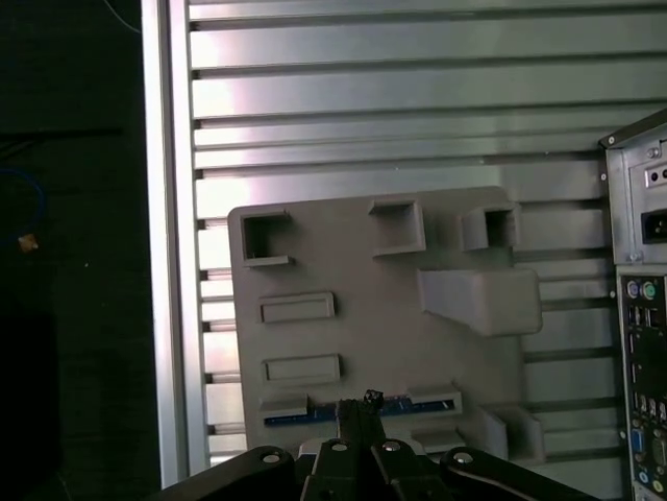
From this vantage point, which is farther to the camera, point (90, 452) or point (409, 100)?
point (90, 452)

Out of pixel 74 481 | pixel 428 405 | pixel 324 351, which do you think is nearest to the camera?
pixel 428 405

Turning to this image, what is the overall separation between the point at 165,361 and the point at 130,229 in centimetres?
95.9

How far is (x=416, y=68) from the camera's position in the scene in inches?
13.02

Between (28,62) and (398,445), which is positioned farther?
(28,62)

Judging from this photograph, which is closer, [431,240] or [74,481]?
[431,240]

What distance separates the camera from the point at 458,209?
32.0 centimetres

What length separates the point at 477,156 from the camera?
0.329 meters

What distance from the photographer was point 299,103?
328mm

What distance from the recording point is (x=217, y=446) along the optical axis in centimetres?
31.8

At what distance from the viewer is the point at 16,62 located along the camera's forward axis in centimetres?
118.4

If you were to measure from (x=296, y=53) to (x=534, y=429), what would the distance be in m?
0.331

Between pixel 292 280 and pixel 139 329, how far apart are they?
0.989m

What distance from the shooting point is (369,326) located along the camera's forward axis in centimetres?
31.6

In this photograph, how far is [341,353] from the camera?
315mm

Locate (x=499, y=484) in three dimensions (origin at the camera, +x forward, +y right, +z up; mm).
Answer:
(95, 39, -53)

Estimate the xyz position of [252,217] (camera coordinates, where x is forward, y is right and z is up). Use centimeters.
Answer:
(28.4, -5.4, 2.6)

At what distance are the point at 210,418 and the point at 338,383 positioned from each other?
103 mm

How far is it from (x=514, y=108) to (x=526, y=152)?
3.8cm

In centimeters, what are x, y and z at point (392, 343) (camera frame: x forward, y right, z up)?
(31.6, 4.6, -6.7)

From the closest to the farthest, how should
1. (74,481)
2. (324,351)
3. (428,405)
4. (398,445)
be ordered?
(398,445)
(428,405)
(324,351)
(74,481)

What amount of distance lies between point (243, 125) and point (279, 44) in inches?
2.83

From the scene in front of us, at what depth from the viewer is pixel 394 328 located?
0.316 meters
